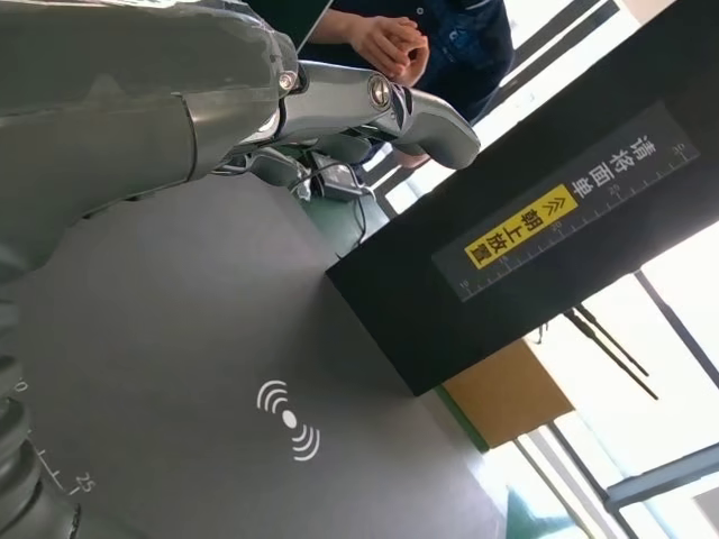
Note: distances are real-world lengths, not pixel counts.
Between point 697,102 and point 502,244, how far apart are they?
169 mm

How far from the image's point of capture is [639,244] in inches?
14.86

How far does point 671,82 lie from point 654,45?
0.030 metres

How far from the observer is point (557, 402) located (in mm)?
565

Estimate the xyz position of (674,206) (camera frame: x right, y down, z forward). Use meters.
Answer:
(0.238, -0.048, 0.366)

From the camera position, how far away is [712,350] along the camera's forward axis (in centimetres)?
225.0

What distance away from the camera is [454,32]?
3.411 ft

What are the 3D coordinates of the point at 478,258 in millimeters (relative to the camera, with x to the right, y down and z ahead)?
(102, -9, 418)

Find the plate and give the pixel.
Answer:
(210, 371)

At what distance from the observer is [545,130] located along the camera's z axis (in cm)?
38.6

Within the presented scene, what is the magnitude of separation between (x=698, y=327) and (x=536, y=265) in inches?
92.28

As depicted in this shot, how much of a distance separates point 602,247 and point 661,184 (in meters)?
0.061

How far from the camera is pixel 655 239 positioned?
0.374m

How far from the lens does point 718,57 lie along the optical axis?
342 mm

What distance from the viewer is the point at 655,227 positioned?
372mm
